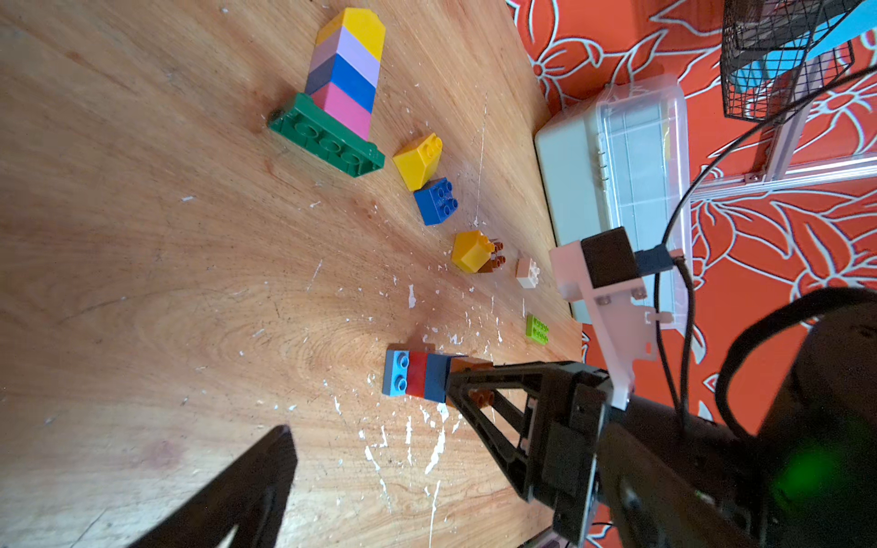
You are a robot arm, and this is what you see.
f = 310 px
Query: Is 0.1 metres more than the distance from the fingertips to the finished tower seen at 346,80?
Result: No
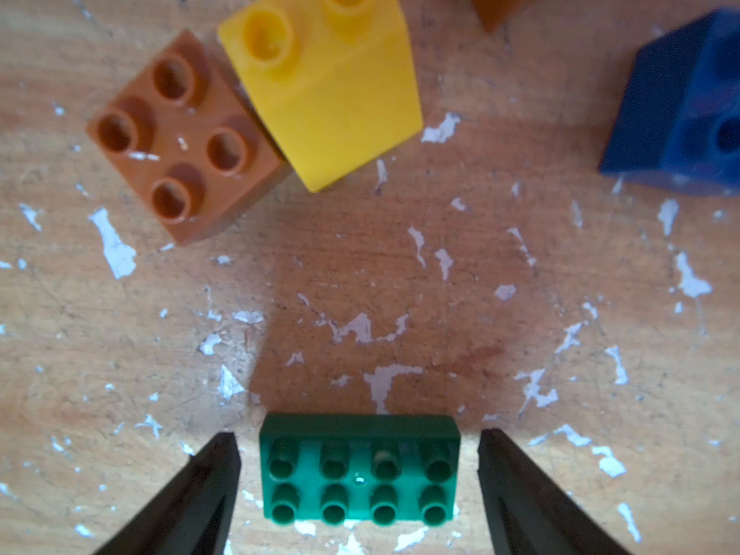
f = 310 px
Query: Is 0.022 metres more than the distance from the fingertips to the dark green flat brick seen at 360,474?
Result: Yes
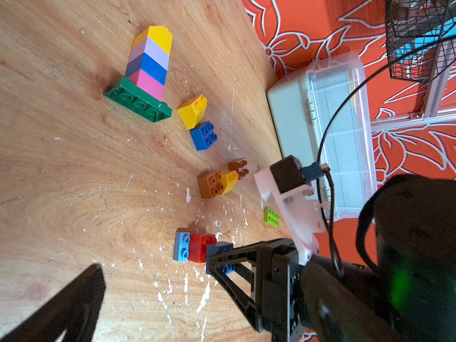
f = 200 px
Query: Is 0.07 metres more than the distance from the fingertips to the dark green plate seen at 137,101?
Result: No
